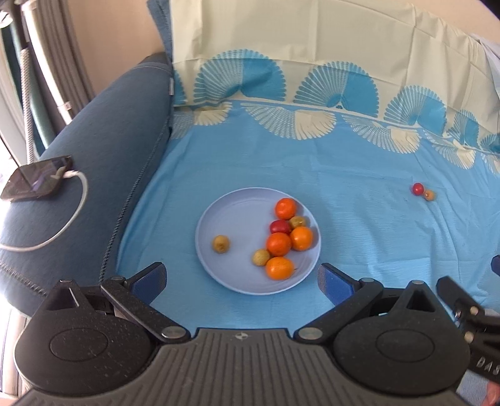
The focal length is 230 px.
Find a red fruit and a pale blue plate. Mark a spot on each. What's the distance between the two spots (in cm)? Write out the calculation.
Red fruit: at (278, 226), depth ≈ 37.0 cm
Pale blue plate: at (242, 215), depth ≈ 40.5 cm
Offset across the image ≈ 6.1 cm
Depth offset = 40.5 - 37.0 = 3.5 cm
Total distance = √(offset across the image² + depth offset²) = √(6.1² + 3.5²) = 7.0 cm
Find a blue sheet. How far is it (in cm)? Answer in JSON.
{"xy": [381, 231], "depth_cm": 38.3}
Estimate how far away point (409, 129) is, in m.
0.578
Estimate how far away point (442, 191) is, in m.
0.437
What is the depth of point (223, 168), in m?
0.483
